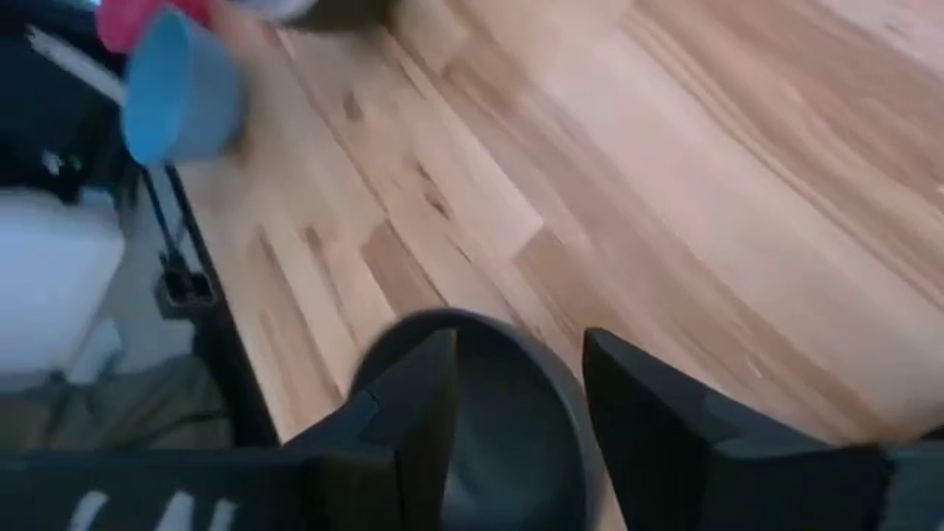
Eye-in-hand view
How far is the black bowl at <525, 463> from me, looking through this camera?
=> ~268 mm
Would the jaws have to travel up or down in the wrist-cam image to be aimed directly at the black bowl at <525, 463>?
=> down
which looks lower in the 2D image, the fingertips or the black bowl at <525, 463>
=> the black bowl at <525, 463>
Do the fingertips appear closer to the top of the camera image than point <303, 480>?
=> yes
